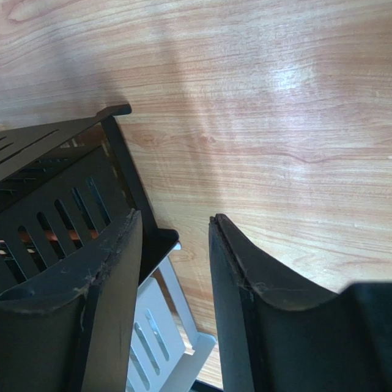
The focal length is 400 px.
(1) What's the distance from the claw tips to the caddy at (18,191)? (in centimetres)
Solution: 10.4
